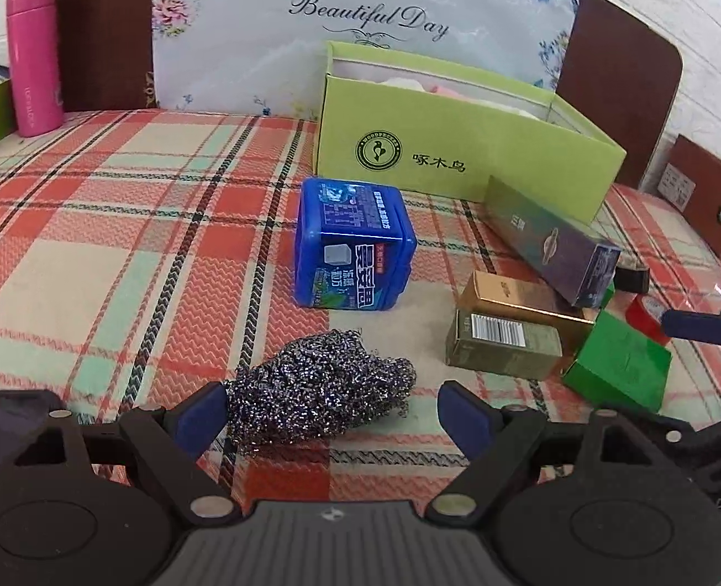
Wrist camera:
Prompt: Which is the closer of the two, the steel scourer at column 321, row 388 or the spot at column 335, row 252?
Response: the steel scourer at column 321, row 388

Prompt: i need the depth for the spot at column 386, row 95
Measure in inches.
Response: 10.9in

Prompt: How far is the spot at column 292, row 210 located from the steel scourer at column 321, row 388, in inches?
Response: 6.8in

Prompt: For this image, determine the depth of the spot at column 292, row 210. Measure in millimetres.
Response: 289mm

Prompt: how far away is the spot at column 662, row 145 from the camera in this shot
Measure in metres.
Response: 0.496m

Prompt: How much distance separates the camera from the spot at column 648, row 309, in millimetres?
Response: 264mm

